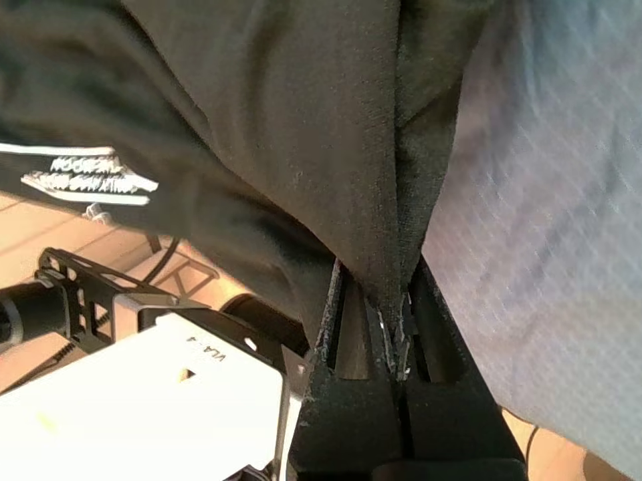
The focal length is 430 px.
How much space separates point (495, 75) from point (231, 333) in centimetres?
44.4

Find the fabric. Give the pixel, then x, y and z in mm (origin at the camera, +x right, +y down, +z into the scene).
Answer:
[314,133], at (-2, -33, 135)

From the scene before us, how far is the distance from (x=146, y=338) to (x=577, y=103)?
475 millimetres

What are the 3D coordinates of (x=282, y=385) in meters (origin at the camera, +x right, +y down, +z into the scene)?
(-0.042, 0.159, 0.474)

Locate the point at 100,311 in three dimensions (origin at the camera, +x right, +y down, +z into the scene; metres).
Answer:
(-0.307, 0.100, 0.616)

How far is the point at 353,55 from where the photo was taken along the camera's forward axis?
117 mm

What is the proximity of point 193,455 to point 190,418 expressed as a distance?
3.5 cm

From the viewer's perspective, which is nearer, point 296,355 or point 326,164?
point 326,164

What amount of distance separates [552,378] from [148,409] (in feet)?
1.20

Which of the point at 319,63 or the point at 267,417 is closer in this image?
the point at 319,63

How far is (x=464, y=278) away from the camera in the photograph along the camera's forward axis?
0.19 metres

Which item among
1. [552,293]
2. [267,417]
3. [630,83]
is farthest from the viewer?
[267,417]

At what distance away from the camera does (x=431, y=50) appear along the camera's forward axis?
0.12 meters

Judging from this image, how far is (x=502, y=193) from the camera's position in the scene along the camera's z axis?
0.518 ft

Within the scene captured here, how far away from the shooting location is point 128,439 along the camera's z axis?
1.295ft

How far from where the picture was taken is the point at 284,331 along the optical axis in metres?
0.55

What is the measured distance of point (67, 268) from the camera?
0.64 metres

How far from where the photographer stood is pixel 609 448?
193 mm
